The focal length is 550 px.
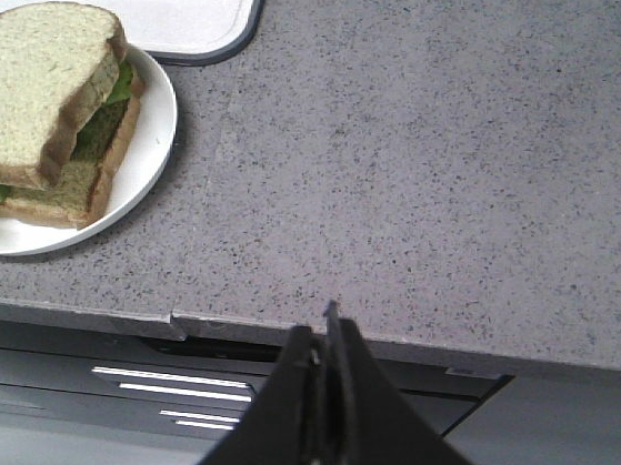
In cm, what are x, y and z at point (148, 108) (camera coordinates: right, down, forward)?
(-11.5, -8.9, 38.9)

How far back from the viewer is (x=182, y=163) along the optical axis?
0.372m

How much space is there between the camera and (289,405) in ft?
0.269

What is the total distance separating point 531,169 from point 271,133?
17.6 centimetres

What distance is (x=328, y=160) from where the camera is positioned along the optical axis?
36.9 cm

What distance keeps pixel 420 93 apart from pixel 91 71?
0.220 meters

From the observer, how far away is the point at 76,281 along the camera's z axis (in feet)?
1.099

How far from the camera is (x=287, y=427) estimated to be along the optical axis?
0.251 feet

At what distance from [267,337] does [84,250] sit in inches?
4.98

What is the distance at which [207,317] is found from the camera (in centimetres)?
32.1

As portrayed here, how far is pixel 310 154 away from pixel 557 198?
16.1 cm

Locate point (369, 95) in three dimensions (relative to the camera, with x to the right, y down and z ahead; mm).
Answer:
(43, -99, 394)

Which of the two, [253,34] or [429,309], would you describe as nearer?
[429,309]

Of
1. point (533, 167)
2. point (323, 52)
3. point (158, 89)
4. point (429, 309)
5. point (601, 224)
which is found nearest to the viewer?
point (429, 309)

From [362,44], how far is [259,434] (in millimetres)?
387

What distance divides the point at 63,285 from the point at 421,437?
12.12 inches

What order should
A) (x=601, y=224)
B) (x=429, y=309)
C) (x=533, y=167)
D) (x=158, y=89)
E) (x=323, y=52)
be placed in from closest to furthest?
1. (x=429, y=309)
2. (x=601, y=224)
3. (x=533, y=167)
4. (x=158, y=89)
5. (x=323, y=52)

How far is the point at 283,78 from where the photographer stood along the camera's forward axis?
1.330 ft

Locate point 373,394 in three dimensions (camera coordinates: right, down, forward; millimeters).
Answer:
(10, 25, 84)

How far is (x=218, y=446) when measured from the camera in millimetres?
73

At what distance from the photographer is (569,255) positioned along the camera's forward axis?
1.079 ft

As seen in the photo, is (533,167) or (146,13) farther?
(146,13)
